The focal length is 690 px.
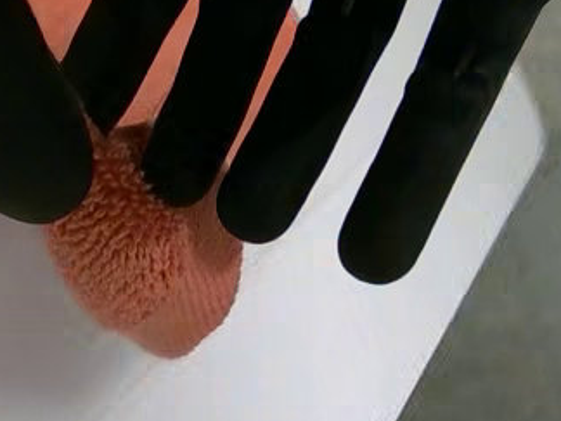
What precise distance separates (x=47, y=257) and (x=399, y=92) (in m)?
0.321

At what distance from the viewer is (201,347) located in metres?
0.295

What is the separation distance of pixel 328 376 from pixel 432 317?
11.9 cm

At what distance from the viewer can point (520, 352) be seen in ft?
2.854

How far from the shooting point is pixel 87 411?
243 millimetres

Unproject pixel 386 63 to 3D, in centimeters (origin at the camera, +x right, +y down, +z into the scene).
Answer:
(7.2, -10.1, 50.1)

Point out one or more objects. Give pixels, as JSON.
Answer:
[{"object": "towel", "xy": [139, 257]}]

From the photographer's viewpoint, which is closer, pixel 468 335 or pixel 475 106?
pixel 475 106

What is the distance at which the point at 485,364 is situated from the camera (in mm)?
902

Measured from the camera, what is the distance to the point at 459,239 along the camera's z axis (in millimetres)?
512

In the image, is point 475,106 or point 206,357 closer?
point 475,106

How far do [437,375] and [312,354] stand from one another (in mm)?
642

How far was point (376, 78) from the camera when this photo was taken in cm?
48.3

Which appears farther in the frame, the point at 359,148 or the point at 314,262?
the point at 359,148

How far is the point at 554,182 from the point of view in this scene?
76.0 cm

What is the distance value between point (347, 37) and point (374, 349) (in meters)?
0.286

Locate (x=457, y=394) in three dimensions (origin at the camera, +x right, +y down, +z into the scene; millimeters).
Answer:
(234, 247, 945)

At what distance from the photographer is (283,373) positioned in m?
0.331
